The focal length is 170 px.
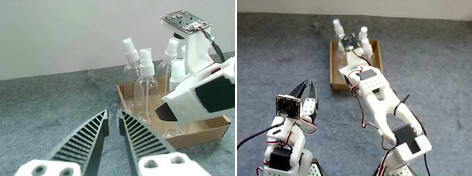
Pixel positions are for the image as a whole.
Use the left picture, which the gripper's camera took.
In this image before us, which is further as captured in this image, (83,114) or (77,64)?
(77,64)

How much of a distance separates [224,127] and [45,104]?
1.165 ft

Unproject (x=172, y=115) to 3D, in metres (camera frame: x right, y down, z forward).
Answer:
(0.062, 0.031, 0.187)

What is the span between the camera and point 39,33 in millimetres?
423

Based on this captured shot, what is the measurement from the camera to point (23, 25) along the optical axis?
0.41 metres

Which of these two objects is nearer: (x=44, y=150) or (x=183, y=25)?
(x=183, y=25)

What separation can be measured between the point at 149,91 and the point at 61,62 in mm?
303

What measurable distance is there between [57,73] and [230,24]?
528 mm

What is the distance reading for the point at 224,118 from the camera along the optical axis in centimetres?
26.7

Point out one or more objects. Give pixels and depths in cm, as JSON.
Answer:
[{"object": "pale wall", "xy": [55, 32], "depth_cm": 42.6}]

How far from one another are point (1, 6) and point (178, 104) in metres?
0.43

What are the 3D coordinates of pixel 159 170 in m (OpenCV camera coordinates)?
(0.018, 0.035, 0.071)

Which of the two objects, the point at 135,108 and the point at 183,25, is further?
the point at 135,108

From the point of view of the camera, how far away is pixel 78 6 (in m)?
0.40

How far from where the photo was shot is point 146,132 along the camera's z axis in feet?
0.34

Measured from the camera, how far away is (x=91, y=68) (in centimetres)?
50.0

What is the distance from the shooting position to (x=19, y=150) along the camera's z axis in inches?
11.30

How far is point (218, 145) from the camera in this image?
10.75 inches
